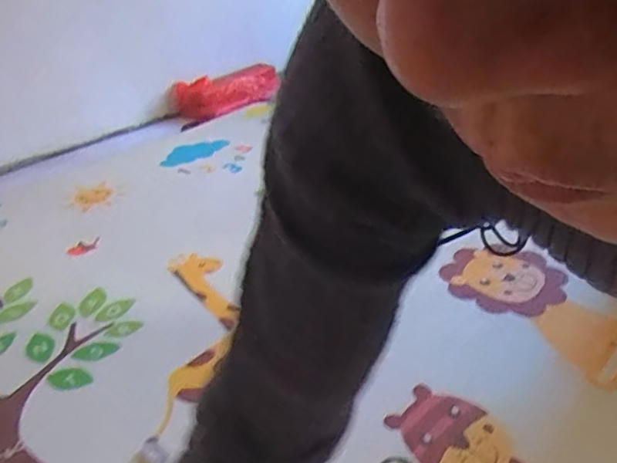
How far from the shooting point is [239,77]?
5.344 feet

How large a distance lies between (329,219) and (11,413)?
57.7 cm

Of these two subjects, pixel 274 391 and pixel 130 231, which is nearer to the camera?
pixel 274 391

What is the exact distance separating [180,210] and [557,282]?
736 mm

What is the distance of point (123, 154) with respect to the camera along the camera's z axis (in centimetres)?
128.8

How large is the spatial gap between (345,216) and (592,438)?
1.774ft

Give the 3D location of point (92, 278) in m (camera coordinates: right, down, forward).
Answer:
(-0.365, 0.080, 0.938)

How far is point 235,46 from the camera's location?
170.4 cm

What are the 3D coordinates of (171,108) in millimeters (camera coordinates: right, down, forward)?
(-377, -338, 1531)

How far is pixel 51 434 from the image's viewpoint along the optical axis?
64.9cm

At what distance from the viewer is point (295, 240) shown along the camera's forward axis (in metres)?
0.28

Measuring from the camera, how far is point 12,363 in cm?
74.5

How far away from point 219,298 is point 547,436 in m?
0.48

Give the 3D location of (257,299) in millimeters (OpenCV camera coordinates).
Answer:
(-31, 41, 332)

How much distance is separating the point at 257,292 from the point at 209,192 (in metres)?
0.91

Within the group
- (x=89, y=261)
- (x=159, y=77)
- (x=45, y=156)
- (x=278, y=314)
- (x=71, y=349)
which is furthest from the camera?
(x=159, y=77)

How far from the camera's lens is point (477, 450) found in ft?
1.94

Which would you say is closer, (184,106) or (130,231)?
(130,231)

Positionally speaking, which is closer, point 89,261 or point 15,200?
point 89,261

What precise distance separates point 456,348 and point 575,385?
146 millimetres

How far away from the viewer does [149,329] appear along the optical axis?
0.81 meters

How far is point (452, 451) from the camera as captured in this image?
1.938 ft

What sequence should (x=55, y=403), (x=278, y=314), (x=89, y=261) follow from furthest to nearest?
1. (x=89, y=261)
2. (x=55, y=403)
3. (x=278, y=314)
